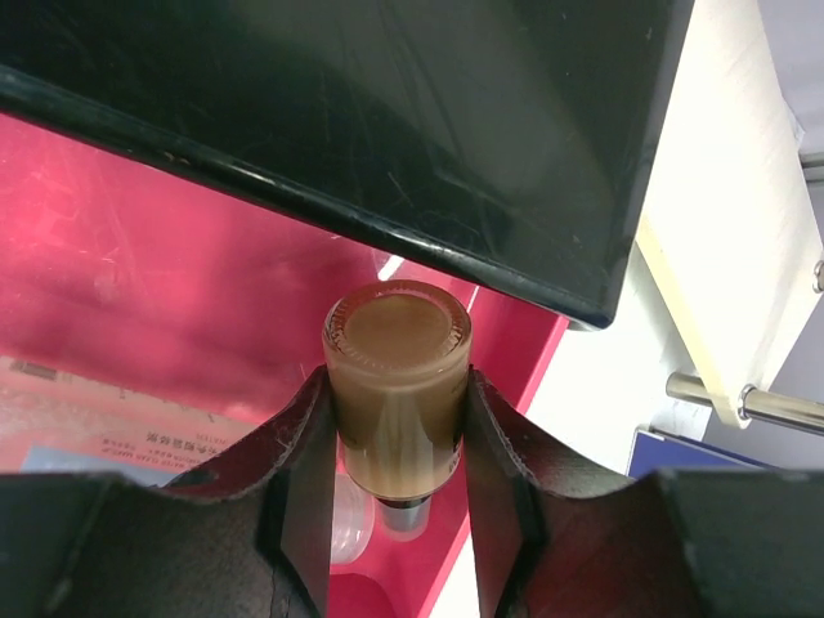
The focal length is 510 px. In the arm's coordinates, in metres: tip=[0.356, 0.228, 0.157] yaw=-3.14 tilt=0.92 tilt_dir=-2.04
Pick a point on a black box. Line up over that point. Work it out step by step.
Black box: pixel (386, 103)
Where the gripper would land: (403, 380)
Offset right in the picture ≈ -0.028 m
Offset up in the picture ≈ 0.064 m
Picture right, in the arm's axes = (cos(yaw), sin(yaw)) = (cos(-3.14), sin(-3.14)) = (-1.000, -0.002)
Picture up, in the arm's axes = (-sin(yaw), cos(yaw)) = (0.002, -1.000)
Move = offset right × picture right + offset up × picture up = -0.028 × (-1.000, -0.002) + 0.064 × (0.002, -1.000) = (0.028, -0.064) m
Target = tip + move = (0.356, 0.228) + (0.028, -0.064) = (0.384, 0.164) m
Length of the move = √(0.028² + (-0.064)²) = 0.070 m
Already lined up (within 0.02 m)? 0.070 ≥ 0.02, so no
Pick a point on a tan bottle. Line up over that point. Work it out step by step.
Tan bottle: pixel (397, 348)
Where the gripper would land: (403, 380)
Offset right in the picture ≈ -0.015 m
Offset up in the picture ≈ 0.014 m
Picture right, in the arm's axes = (cos(yaw), sin(yaw)) = (cos(-3.14), sin(-3.14)) = (-1.000, -0.002)
Picture up, in the arm's axes = (-sin(yaw), cos(yaw)) = (0.002, -1.000)
Move = offset right × picture right + offset up × picture up = -0.015 × (-1.000, -0.002) + 0.014 × (0.002, -1.000) = (0.015, -0.014) m
Target = tip + move = (0.356, 0.228) + (0.015, -0.014) = (0.371, 0.214) m
Length of the move = √(0.015² + (-0.014)²) = 0.021 m
Already lined up (within 0.02 m)? 0.021 ≥ 0.02, so no
